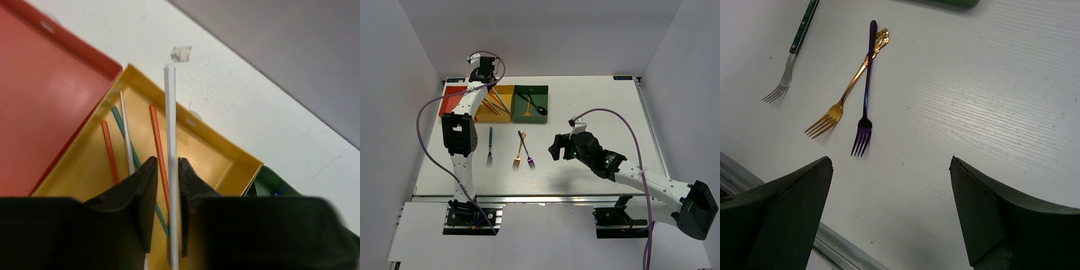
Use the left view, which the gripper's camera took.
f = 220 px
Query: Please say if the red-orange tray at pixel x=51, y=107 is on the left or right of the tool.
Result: Left
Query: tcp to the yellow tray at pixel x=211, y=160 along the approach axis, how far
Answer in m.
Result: 0.085 meters
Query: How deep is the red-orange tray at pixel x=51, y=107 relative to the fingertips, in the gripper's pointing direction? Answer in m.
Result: 0.109 meters
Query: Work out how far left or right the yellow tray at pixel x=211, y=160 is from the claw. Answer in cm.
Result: Right: 5.3 centimeters
